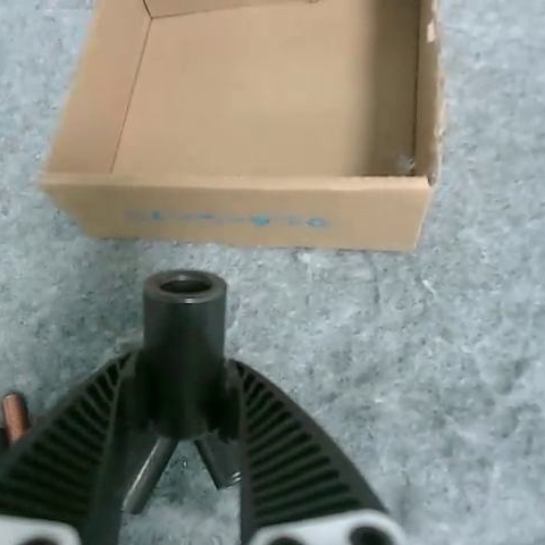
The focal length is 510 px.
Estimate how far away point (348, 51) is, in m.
0.257
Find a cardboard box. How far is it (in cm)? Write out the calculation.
Location: (242, 211)
Edges: (58, 126), (441, 126)
Apparent size = 441 - 58 = 383 px
Physical size: about 15.3 cm
Distance from the camera = focal length * physical size / apparent size = 510 * 15.3 / 383 = 20.4 cm
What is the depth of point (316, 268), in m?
0.220
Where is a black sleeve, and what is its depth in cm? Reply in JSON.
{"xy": [183, 324], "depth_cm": 11.6}
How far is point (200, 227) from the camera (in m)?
0.222
